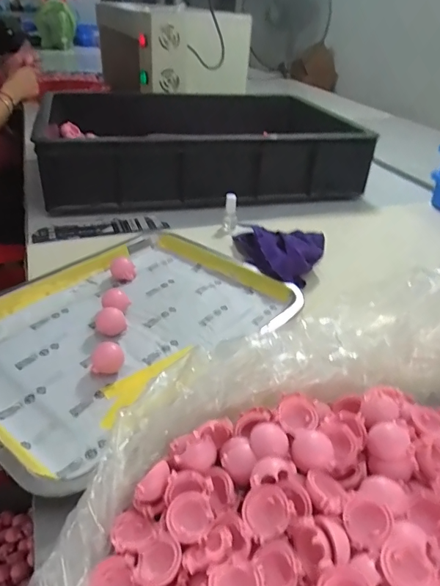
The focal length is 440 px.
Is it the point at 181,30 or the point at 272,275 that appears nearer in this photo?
the point at 272,275

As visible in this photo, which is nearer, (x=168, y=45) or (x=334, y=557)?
(x=334, y=557)

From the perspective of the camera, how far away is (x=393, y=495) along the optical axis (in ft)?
0.920

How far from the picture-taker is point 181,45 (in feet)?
3.432

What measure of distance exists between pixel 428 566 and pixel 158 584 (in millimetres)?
151

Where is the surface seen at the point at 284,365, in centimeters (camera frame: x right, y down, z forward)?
(5.1, 5.9, 35.0)

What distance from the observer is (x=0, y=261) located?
3.788 ft

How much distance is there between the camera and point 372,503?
27.2 centimetres

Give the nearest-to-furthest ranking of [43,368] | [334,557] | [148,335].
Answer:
[334,557] < [43,368] < [148,335]

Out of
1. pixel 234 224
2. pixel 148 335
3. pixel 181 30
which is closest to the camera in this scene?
pixel 148 335

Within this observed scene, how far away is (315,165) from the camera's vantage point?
77.5cm

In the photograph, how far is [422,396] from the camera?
390 millimetres

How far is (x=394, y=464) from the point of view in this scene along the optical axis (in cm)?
30.1

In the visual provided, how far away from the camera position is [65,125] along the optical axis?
93.2cm

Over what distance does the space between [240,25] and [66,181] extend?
722 millimetres

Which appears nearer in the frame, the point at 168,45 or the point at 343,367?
the point at 343,367

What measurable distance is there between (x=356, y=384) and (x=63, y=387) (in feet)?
0.844

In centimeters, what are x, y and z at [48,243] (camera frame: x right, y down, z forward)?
(-24.3, -7.0, 61.6)

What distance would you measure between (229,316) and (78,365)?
0.580ft

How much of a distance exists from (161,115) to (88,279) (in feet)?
2.078

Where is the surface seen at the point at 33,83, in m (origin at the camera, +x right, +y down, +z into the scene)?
(-0.484, -0.545, 1.131)

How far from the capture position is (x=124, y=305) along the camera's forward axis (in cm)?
48.2

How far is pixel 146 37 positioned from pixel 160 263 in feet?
2.398
